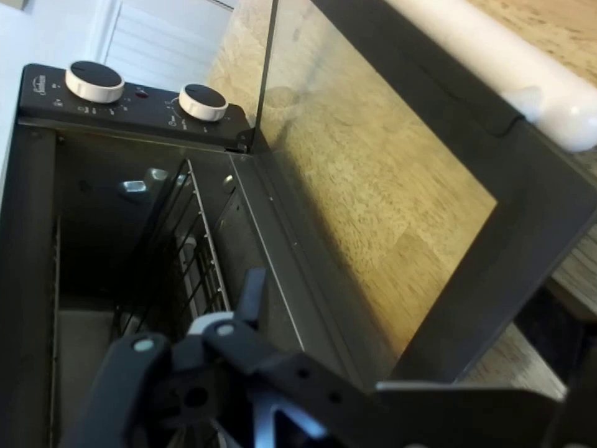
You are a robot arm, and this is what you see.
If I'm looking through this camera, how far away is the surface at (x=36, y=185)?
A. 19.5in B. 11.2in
B
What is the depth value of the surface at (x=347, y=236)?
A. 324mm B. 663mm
A
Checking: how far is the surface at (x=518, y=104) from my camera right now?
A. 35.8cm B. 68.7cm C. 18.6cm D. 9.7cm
C
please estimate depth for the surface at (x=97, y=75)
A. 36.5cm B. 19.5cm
A
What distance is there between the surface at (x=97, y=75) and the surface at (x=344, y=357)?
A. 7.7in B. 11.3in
B
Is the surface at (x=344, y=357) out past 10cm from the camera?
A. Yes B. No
A
